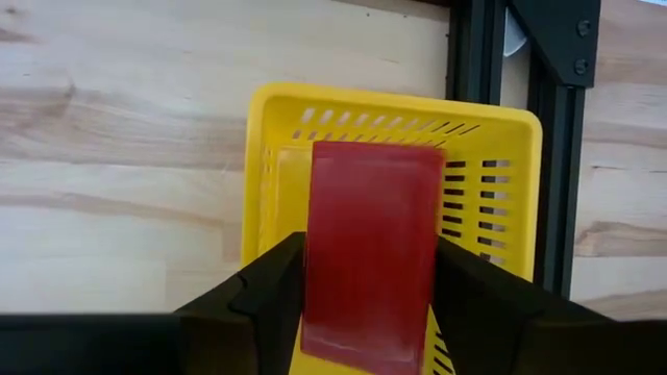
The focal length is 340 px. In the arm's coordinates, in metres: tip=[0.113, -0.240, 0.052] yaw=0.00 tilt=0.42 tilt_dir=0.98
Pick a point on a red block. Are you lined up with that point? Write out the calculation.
Red block: pixel (371, 238)
Going straight down, the gripper lands at: (367, 246)
Gap right in the picture ≈ -0.006 m
Gap up in the picture ≈ 0.006 m
Picture right, in the arm's axes = (cos(yaw), sin(yaw)) = (cos(0.00), sin(0.00)) = (1.000, 0.000)
Picture up, in the arm's axes = (-sin(yaw), cos(yaw)) = (0.000, 1.000)
Move = gap right × picture right + gap up × picture up = -0.006 × (1.000, 0.000) + 0.006 × (0.000, 1.000) = (-0.006, 0.006) m
Goal = tip + move = (0.113, -0.240) + (-0.006, 0.006) = (0.107, -0.234) m
Distance to move = √((-0.006)² + 0.006²) = 0.008 m
Lined up (within 0.02 m)? 0.008 < 0.02, so yes
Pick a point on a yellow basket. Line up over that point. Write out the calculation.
Yellow basket: pixel (487, 135)
Going straight down, the gripper lands at: (367, 246)
Gap right in the picture ≈ 0.063 m
Gap up in the picture ≈ 0.042 m
Picture right, in the arm's axes = (cos(yaw), sin(yaw)) = (cos(0.00), sin(0.00)) = (1.000, 0.000)
Picture up, in the arm's axes = (-sin(yaw), cos(yaw)) = (0.000, 1.000)
Move = gap right × picture right + gap up × picture up = 0.063 × (1.000, 0.000) + 0.042 × (0.000, 1.000) = (0.063, 0.042) m
Goal = tip + move = (0.113, -0.240) + (0.063, 0.042) = (0.176, -0.198) m
Distance to move = √(0.063² + 0.042²) = 0.076 m
Lined up already (within 0.02 m)? 0.076 ≥ 0.02, so no
